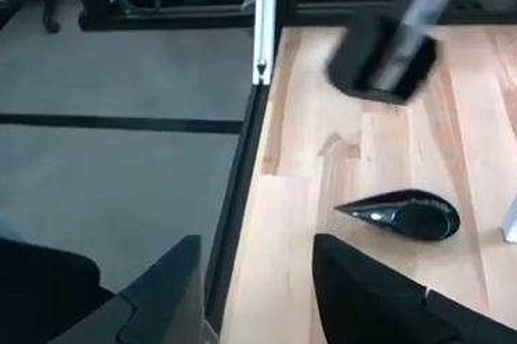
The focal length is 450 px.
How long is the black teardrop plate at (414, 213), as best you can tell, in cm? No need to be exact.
8

